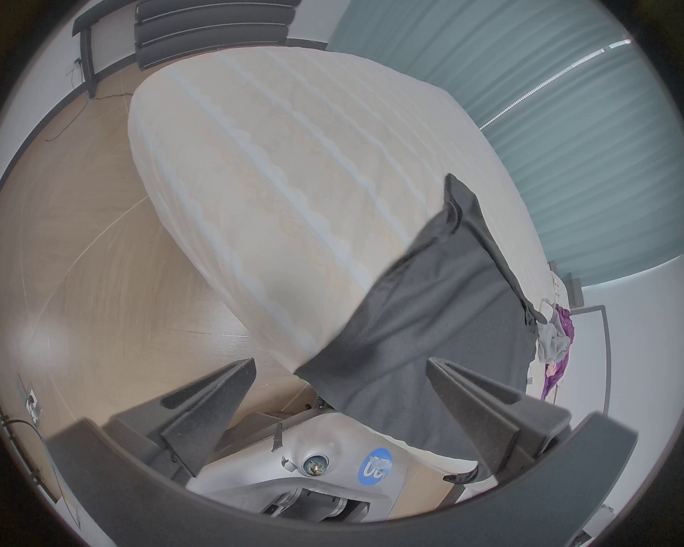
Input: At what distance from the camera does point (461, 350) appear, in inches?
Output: 8.1 inches
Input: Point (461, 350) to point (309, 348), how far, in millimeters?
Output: 197 millimeters
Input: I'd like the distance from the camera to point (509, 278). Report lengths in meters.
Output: 0.340 meters
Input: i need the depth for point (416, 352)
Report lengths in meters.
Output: 0.171 meters
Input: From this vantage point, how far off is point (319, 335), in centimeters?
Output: 14.4 centimeters
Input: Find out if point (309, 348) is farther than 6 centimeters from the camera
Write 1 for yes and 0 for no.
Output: 1
